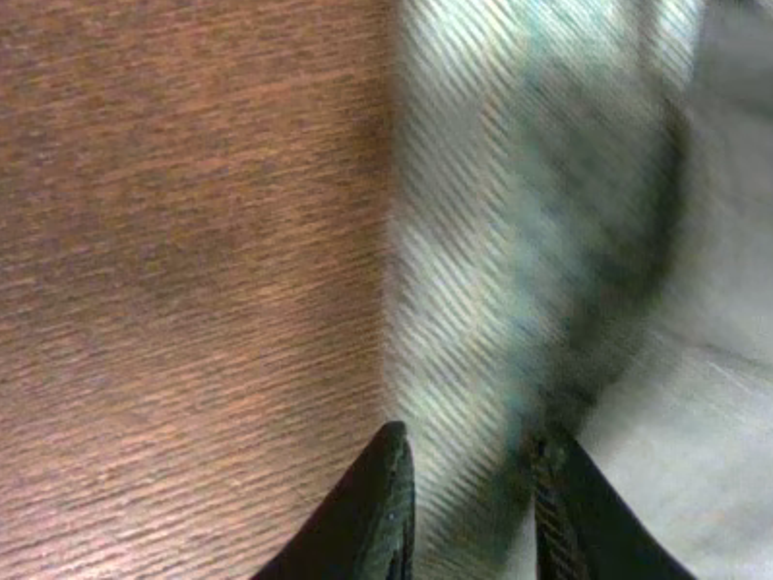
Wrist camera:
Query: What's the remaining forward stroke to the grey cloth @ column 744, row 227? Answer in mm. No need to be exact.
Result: 62
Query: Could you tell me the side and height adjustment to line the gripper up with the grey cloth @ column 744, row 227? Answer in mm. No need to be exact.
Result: 63 to the right and 8 up
